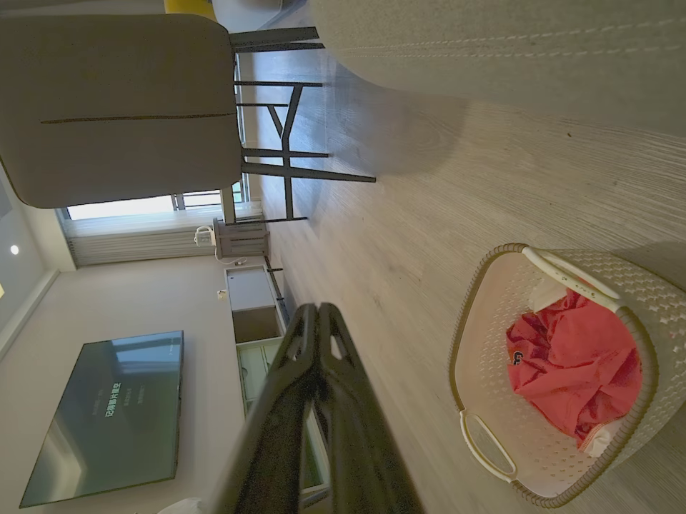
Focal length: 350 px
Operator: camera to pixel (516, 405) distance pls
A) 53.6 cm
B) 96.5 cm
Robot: A
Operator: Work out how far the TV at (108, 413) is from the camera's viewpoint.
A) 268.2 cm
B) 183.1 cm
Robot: B
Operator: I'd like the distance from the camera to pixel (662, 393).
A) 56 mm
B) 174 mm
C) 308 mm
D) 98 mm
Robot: C
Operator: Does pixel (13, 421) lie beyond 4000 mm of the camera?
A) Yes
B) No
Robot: B
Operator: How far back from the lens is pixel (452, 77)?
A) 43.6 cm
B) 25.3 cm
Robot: B
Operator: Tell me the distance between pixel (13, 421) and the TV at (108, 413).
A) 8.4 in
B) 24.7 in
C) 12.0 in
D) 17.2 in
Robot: B
